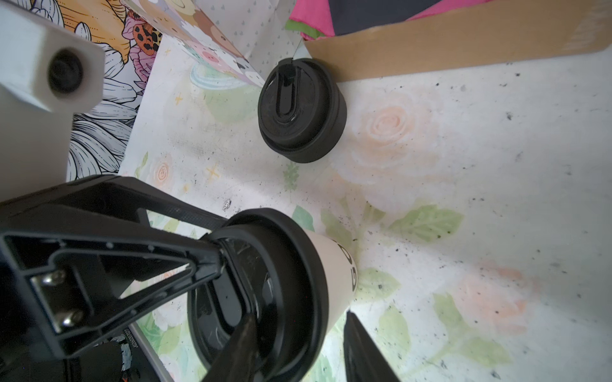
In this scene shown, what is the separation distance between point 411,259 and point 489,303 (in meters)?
0.054

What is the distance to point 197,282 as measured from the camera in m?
0.115

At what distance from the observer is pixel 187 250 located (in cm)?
10.9

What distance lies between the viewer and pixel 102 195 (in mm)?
133

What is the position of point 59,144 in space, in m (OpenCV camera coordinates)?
(-0.137, -0.030, 0.121)

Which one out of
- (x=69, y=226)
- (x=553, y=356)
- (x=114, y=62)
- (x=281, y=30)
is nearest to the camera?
(x=69, y=226)

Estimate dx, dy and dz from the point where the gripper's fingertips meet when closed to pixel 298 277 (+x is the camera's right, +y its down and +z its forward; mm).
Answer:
(-2, -14, 12)

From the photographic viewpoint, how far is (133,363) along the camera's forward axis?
33.4 centimetres

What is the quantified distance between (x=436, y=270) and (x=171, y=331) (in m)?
0.353

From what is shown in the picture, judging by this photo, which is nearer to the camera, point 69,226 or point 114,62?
point 69,226

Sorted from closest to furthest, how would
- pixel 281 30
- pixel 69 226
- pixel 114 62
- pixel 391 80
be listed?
1. pixel 69 226
2. pixel 391 80
3. pixel 281 30
4. pixel 114 62

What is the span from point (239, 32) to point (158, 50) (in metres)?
0.380

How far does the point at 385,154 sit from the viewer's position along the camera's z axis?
0.653 feet

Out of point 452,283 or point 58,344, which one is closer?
point 58,344

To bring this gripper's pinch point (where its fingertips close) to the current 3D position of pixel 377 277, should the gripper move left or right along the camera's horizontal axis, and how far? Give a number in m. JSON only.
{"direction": "right", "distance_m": 0.067}

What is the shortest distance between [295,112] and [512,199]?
17.8 cm

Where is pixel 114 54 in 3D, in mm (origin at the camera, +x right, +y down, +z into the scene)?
(-391, -286, 450)

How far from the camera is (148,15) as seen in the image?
0.874ft

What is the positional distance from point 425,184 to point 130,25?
2.084 ft

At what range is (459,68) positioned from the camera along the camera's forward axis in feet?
0.587

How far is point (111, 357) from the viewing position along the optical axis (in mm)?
325

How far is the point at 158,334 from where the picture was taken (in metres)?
0.325

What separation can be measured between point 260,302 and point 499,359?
0.167 meters

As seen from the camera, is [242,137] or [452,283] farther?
[242,137]

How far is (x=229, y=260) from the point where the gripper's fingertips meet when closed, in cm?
4.9

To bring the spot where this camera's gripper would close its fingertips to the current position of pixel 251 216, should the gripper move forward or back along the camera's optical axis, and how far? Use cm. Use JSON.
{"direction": "forward", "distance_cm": 3.4}

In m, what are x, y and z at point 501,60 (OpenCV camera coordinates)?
(0.153, -0.099, 0.162)
